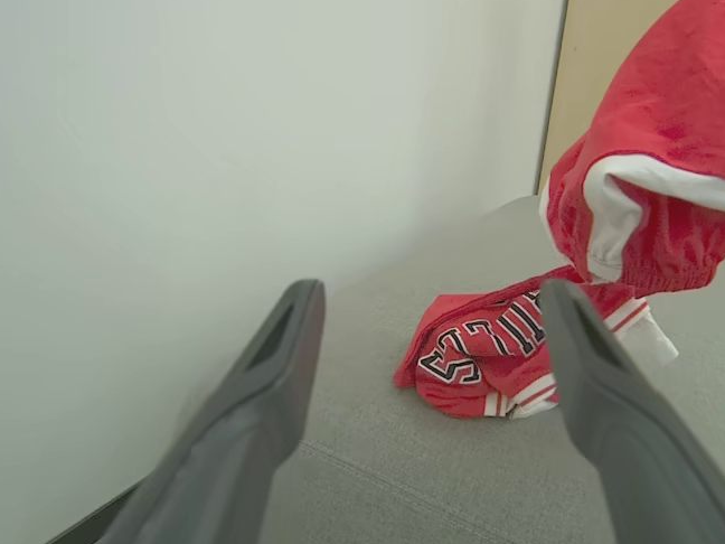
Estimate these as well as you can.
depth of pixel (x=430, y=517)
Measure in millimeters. 434 mm.
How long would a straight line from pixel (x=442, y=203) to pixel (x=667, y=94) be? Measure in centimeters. About 121.6 cm.
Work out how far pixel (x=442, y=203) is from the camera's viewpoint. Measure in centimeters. About 148.2 cm.
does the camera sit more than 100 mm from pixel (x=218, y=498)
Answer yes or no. no
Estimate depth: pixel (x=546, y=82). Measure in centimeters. Its depth is about 199.6 cm.
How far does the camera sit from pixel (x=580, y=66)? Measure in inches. That's 78.1 in.
